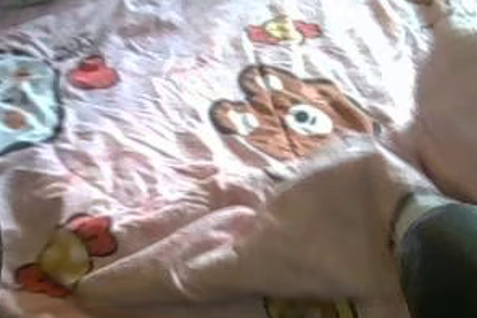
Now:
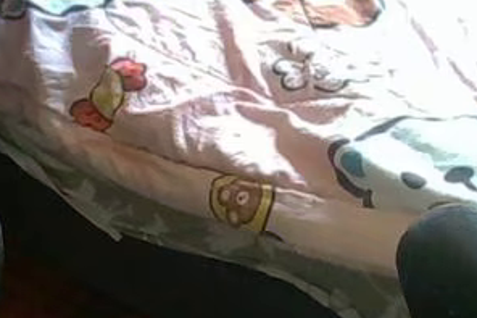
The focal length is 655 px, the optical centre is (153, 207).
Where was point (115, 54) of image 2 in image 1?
[69, 209]
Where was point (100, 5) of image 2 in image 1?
[48, 139]
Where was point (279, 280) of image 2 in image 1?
out of view
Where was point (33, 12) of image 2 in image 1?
out of view
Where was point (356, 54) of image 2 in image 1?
hidden
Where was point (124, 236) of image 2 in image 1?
out of view
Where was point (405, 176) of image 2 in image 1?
out of view
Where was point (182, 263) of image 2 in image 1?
out of view
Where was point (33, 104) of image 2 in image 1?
out of view
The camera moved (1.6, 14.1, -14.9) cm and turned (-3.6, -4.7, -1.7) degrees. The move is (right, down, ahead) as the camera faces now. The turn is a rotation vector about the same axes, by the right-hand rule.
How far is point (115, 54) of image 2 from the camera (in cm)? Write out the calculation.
In image 1: (69, 209)
Lens distortion: small
Without the rotation = (69, 209) rotated by (3.6, 4.7, 1.7) degrees = (124, 166)
Parallax in y = 166 - 54 = 112 px
Pixels from centre = 166 - 207 = -41 px
Depth = (focal length * move down - pixels from centre * move ahead) / parallax = (655 * 14.1 - (-41) * (-14.9)) / 112 = (9235.5 - 610.9) / 112 = 8624.6 / 112 = 77.0 cm
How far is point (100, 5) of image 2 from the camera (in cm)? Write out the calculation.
In image 1: (48, 139)
Lens distortion: small
Without the rotation = (48, 139) rotated by (3.6, 4.7, 1.7) degrees = (105, 96)
Parallax in y = 96 - 5 = 91 px
Pixels from centre = 96 - 207 = -111 px
Depth = (focal length * move down - pixels from centre * move ahead) / parallax = (655 * 14.1 - (-111) * (-14.9)) / 91 = (9235.5 - 1653.9) / 91 = 7581.6 / 91 = 83.3 cm
